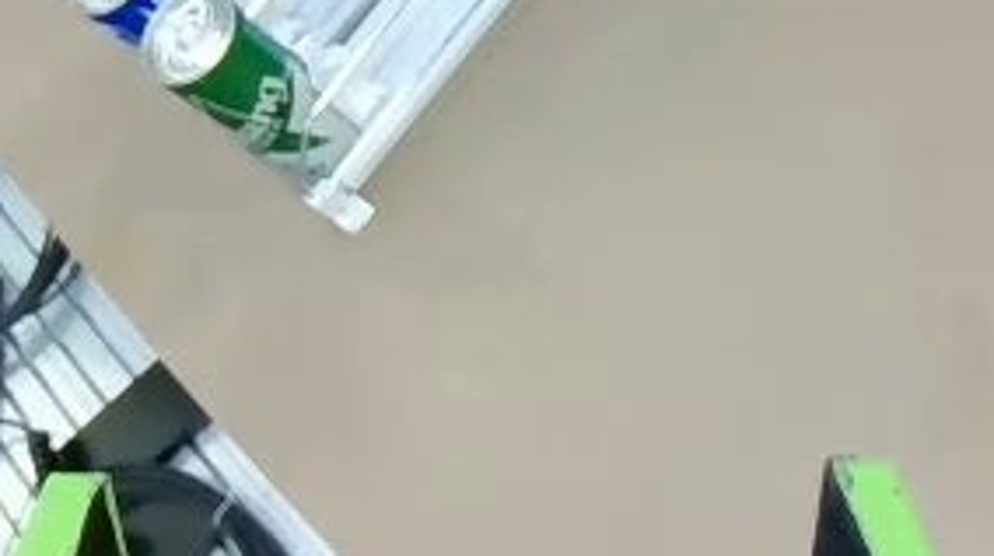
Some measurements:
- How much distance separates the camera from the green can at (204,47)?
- 574 mm, roughly.
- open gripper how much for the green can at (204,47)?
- About 49 mm.
